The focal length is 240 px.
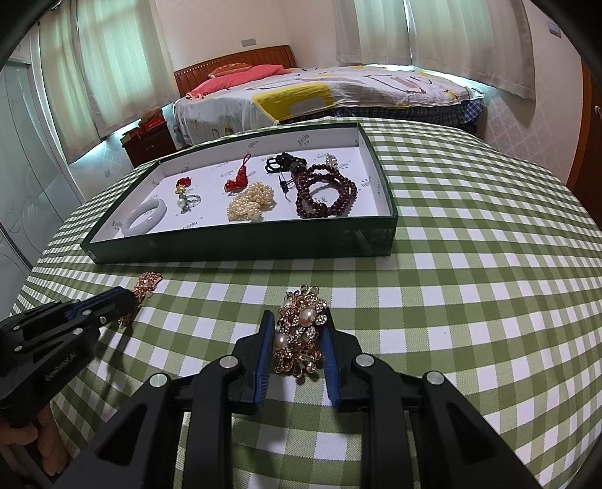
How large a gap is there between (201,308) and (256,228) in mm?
65

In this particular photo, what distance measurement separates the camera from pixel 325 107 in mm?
533

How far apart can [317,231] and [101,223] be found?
10.75 inches

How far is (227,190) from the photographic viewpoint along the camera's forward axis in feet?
0.817

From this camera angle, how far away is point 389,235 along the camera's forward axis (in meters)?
0.136

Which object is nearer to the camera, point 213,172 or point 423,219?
point 423,219

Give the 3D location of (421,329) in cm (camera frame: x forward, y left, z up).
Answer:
(10.9, -6.6, -4.5)

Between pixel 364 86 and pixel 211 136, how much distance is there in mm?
634

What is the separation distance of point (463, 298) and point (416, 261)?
1.63 inches

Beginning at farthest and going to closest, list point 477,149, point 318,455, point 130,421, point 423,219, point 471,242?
point 477,149
point 423,219
point 471,242
point 318,455
point 130,421

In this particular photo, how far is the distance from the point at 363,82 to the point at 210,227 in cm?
78.5

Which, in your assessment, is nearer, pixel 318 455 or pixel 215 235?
pixel 318 455

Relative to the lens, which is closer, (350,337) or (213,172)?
(350,337)

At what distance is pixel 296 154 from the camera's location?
29.0 centimetres

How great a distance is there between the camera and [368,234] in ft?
0.448

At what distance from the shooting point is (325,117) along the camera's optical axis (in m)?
0.451

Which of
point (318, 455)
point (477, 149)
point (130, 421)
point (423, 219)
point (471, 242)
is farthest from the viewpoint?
point (477, 149)

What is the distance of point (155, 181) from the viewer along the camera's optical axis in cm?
31.8

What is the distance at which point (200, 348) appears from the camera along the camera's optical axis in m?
0.121

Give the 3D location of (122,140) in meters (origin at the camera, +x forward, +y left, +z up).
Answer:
(1.436, 1.520, 0.934)

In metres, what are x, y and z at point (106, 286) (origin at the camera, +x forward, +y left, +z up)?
(0.173, 0.196, -0.039)

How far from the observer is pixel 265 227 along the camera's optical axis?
0.140 meters

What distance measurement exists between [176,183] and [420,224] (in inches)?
12.66
